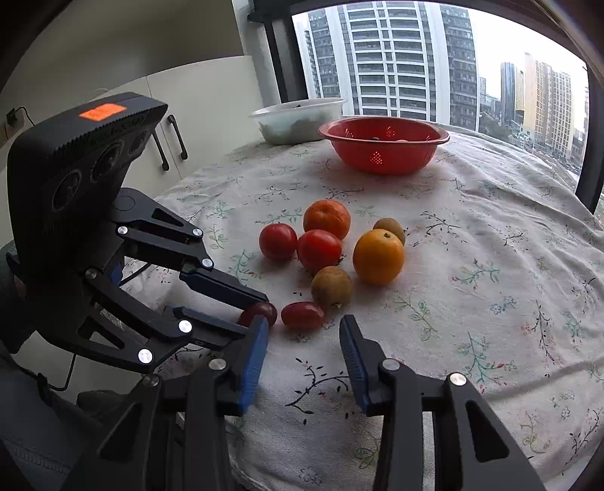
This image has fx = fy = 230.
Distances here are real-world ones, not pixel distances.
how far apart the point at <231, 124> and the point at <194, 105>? 14.4 cm
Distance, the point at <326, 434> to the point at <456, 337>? 9.3 cm
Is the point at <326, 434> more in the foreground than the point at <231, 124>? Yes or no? yes
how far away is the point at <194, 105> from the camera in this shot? 45.9 cm
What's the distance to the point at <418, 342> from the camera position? 11.7 cm
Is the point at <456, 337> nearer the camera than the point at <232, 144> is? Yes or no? yes
